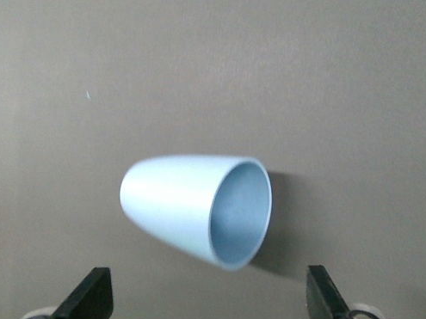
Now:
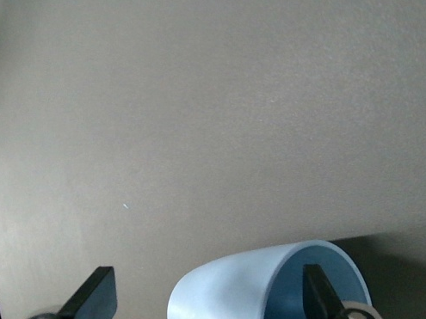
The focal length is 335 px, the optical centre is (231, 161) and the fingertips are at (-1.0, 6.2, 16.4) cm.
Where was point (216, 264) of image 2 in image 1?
[169, 161]
